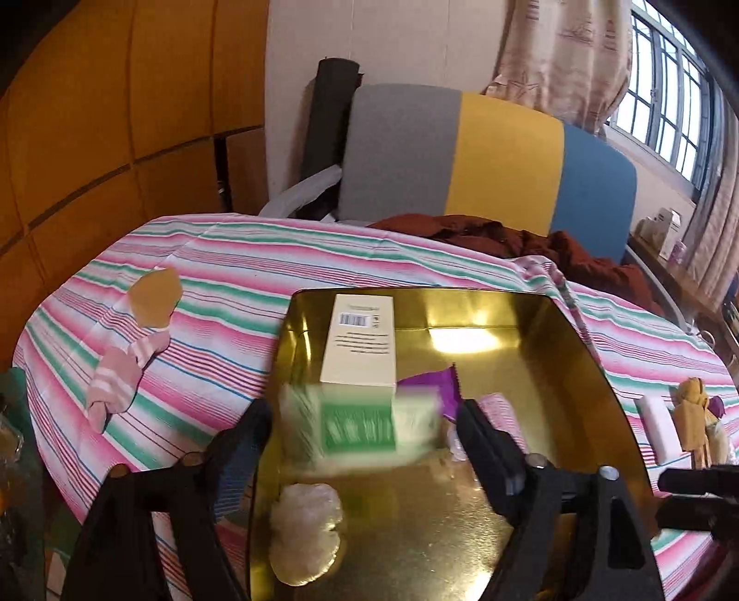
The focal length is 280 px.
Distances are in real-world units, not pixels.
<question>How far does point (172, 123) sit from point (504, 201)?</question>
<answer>45.0 in.</answer>
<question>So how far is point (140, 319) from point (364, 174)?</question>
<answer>33.9 in.</answer>
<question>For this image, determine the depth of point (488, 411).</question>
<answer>7.4 in.</answer>
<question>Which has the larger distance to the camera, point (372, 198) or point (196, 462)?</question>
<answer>Point (372, 198).</answer>
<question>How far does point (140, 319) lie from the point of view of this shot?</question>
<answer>10.8 in.</answer>
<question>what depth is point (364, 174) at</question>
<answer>35.6 in.</answer>
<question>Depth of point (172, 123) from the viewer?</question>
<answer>23.4 in.</answer>
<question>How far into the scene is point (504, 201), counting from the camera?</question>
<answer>31.7 in.</answer>
